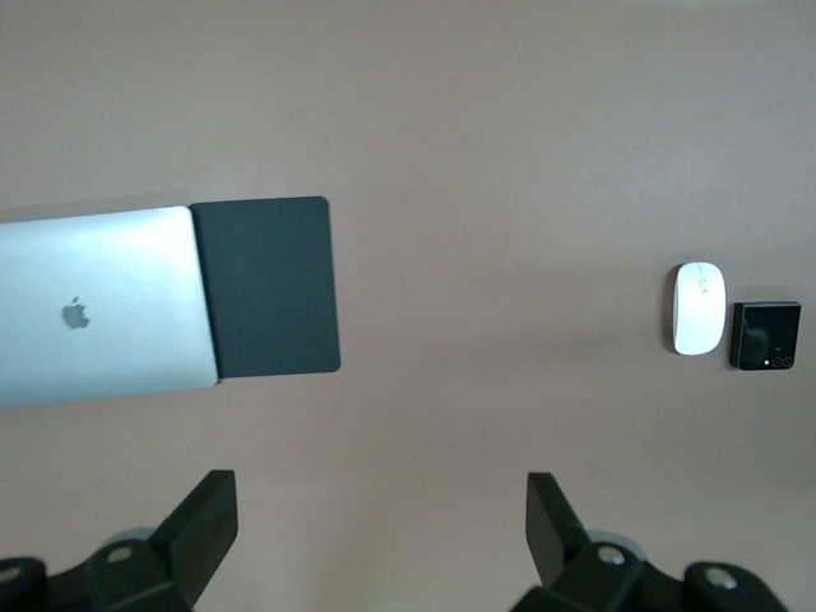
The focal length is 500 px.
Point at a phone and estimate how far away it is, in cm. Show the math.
Position in the image: (764, 335)
Edge pixels: (765, 302), (765, 369)
Size in pixels = 369 − 302 = 67 px
Actual size ≈ 8.3 cm
Distance = focal length × actual size ÷ size in pixels = 500 × 8.3 ÷ 67 = 61.9 cm
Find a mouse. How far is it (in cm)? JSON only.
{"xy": [699, 309], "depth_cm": 57.9}
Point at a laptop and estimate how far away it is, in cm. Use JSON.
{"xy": [102, 306], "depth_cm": 56.7}
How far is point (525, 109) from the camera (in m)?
0.559
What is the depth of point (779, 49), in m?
0.560
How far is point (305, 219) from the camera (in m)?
0.568
